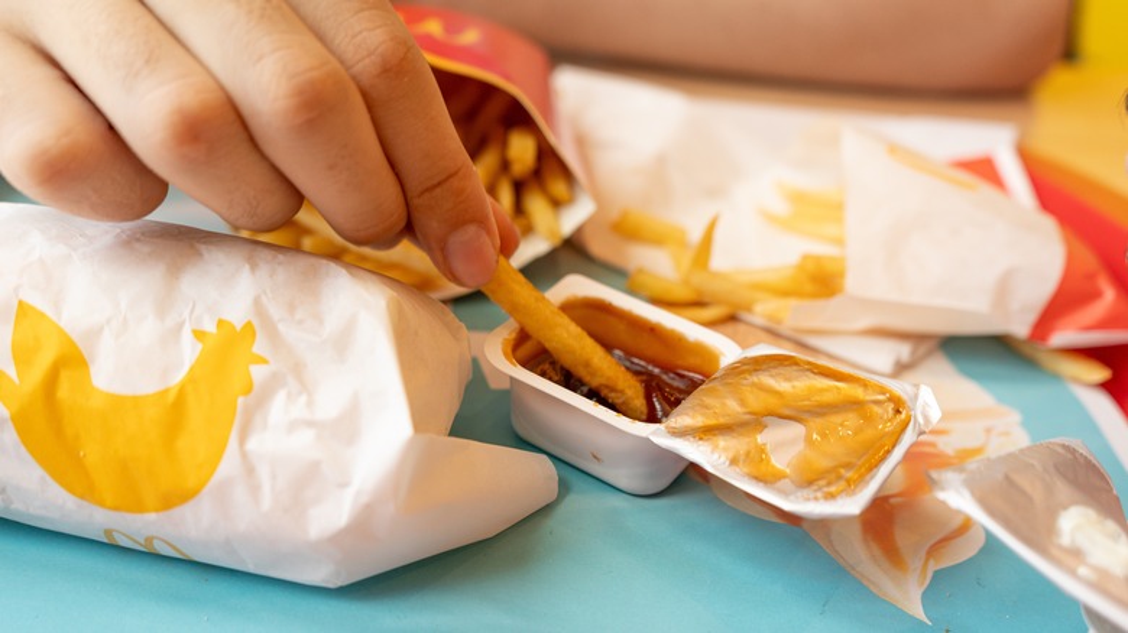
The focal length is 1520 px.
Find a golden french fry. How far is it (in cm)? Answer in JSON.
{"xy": [566, 340], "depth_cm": 33.5}
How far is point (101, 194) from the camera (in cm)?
29.5
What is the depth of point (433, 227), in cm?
31.9
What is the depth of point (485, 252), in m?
0.320
